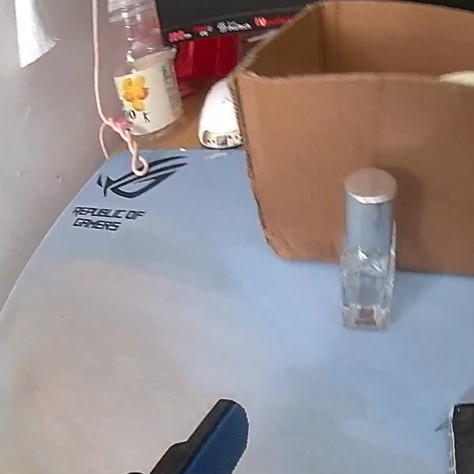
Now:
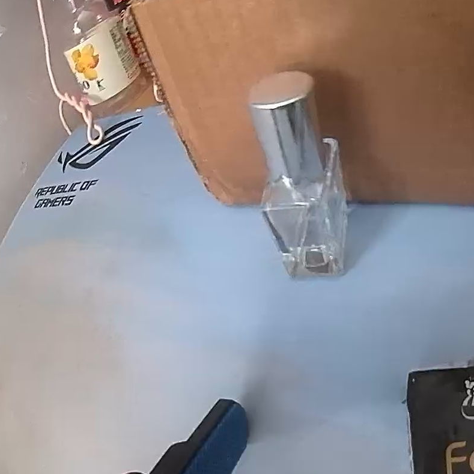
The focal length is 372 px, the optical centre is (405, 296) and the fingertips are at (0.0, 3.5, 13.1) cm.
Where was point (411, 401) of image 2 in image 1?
[456, 426]
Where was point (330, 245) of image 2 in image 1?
[387, 306]
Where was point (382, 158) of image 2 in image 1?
[428, 238]
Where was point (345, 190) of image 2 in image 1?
[394, 260]
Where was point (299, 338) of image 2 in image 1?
[351, 377]
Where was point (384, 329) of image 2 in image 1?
[421, 374]
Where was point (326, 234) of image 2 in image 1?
[385, 297]
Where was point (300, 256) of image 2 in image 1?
[354, 311]
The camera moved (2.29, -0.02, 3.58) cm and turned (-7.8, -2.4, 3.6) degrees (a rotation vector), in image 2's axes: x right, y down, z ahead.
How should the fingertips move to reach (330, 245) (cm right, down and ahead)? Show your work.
In image 1: (387, 306)
Lens distortion: small
With the camera's turn undone = (387, 306) rotated by (7.8, 2.4, -3.6) degrees = (402, 256)
Parallax in x = 402 - 330 = 72 px
Pixels from centre = 402 - 405 = -3 px
Depth = (focal length * move right - pixels from centre * move ahead) / parallax = (372 * 2.29 - (-3) * 3.58) / 72 = (851.88 - (-10.74)) / 72 = 862.62 / 72 = 12.0 cm
Right of the camera = (x - centre x) * depth / focal length = (330 - 405) * 12.0 / 372 = -2.4 cm
Down from the camera = (y - centre y) * depth / focal length = (245 - 296) * 12.0 / 372 = -1.6 cm
Offset = (right, down, depth) - fingertips = (-2.4, -1.6, 12.0) - (0.0, 3.5, 13.1) = (-2.4, -5.1, -1.1) cm
Would closing now pinch that exact spot? no
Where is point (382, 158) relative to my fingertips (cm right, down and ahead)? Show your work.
In image 1: (428, 238)
Lens distortion: small
With the camera's turn undone = (428, 238) rotated by (7.8, 2.4, -3.6) degrees = (439, 183)
Parallax in x = 439 - 382 = 57 px
Pixels from centre = 439 - 405 = 34 px
Depth = (focal length * move right - pixels from centre * move ahead) / parallax = (372 * 2.29 - 34 * 3.58) / 57 = (851.88 - 121.72) / 57 = 730.16 / 57 = 12.8 cm
Right of the camera: about -0.8 cm
Down from the camera: about -5.0 cm
Offset = (right, down, depth) - fingertips = (-0.8, -5.0, 12.8) - (0.0, 3.5, 13.1) = (-0.8, -8.5, -0.3) cm
Would closing now pinch that exact spot? no
